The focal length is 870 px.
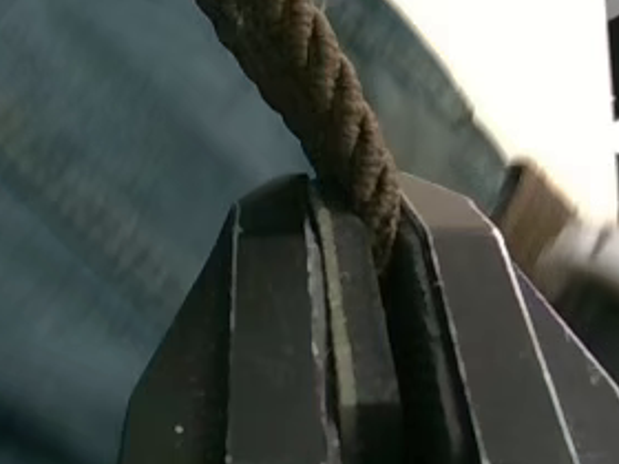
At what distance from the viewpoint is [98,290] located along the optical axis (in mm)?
189

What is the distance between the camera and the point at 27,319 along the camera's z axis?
0.174m

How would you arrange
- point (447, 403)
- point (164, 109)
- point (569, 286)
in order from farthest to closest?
point (164, 109), point (569, 286), point (447, 403)

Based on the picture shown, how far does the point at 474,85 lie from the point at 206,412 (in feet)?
1.014

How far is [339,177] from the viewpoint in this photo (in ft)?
0.259

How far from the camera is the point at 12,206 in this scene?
0.183 m

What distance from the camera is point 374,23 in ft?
1.012

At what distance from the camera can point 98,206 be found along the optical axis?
0.198m

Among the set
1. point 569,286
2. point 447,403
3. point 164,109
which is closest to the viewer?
point 447,403

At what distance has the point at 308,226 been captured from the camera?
7.7cm

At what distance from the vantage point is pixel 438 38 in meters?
0.348

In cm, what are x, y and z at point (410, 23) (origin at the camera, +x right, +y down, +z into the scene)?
(3.8, -7.9, 32.6)

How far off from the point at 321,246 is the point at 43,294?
0.389ft

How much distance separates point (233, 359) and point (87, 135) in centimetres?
15.1

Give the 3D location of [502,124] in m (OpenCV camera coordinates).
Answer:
(0.079, -0.044, 0.357)

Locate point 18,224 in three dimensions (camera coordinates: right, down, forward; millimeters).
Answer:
(-61, -2, 182)

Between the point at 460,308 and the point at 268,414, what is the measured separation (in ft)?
0.058

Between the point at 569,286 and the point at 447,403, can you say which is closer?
the point at 447,403

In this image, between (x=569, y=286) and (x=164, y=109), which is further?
(x=164, y=109)

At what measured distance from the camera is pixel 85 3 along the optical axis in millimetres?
218

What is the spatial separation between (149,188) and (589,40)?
0.327 m

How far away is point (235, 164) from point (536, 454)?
0.180 metres
